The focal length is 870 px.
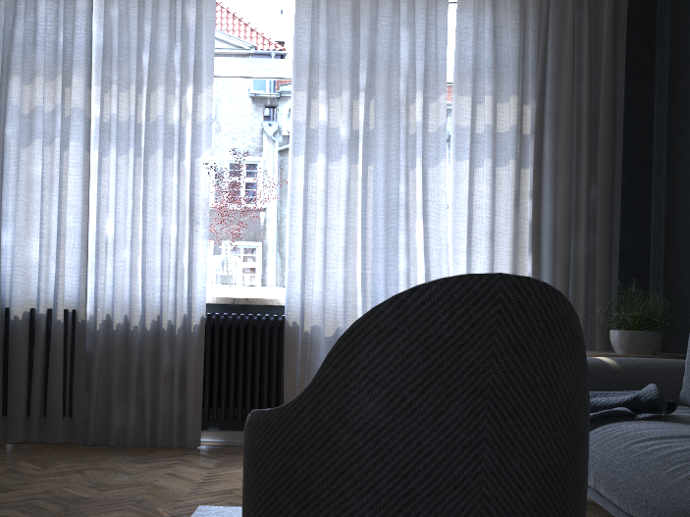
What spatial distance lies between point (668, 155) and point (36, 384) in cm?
367

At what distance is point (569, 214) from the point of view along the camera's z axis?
4.75 meters

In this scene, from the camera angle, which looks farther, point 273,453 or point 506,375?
point 273,453

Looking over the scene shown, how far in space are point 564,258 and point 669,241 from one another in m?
0.56

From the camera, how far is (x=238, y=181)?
4.81m

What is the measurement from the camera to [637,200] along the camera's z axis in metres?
4.98

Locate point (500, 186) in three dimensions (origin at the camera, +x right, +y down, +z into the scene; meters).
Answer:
(0.85, -0.39, 4.77)

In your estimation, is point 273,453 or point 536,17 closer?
point 273,453

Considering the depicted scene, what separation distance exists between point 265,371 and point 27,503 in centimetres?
172

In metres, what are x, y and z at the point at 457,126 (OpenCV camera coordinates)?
(0.62, -0.72, 4.83)

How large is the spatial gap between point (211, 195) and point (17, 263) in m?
1.16

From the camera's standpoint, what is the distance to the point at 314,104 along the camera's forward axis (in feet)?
15.8

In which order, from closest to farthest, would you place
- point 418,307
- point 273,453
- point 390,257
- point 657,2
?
point 418,307, point 273,453, point 390,257, point 657,2

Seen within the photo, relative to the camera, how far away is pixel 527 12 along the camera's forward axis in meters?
4.83

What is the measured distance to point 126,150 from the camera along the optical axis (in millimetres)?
4811

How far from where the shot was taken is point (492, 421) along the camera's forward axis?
4.32 feet

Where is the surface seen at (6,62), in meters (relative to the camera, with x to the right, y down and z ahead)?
(-1.85, -1.07, 4.87)

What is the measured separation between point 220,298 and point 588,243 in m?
2.05

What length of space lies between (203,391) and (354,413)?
3.68 m

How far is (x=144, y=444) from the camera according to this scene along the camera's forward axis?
4729 millimetres

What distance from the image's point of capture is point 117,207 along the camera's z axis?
4.78 metres

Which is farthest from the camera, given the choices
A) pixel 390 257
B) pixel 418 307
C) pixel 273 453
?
pixel 390 257

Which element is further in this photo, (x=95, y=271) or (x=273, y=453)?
(x=95, y=271)
